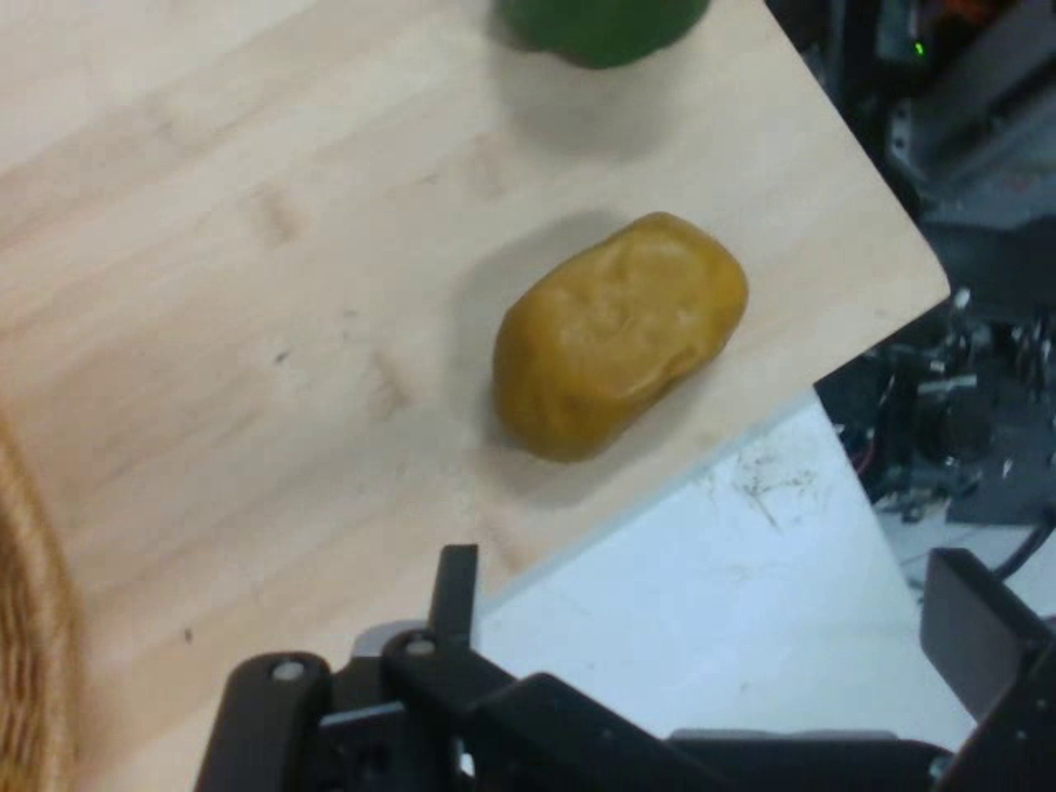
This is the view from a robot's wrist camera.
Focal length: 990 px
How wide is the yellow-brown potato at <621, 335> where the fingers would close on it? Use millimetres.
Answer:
52 millimetres
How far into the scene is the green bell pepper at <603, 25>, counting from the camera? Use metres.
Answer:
0.334 metres
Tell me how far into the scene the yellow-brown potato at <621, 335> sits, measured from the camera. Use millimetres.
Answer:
307 millimetres
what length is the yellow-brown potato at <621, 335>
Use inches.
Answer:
3.6 inches
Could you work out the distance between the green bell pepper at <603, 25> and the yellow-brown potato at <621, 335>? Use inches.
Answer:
4.3 inches
